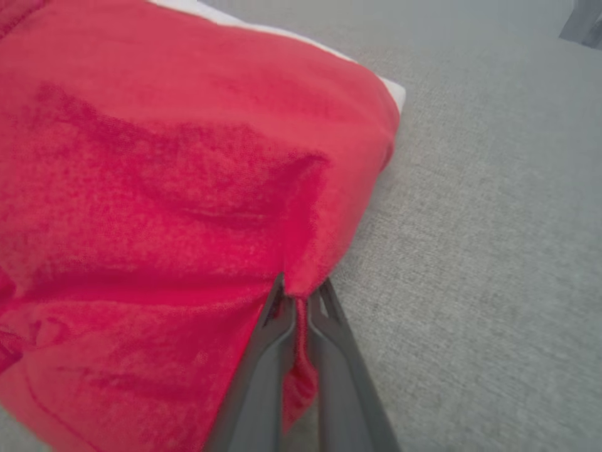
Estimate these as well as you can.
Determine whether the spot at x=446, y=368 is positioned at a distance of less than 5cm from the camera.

No

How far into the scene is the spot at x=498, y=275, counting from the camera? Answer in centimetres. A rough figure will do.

11cm

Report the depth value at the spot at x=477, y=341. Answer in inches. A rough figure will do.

4in

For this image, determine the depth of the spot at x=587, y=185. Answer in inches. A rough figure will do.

5in

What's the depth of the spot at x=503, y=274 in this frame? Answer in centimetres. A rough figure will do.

11cm

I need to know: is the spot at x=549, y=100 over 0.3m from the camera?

No

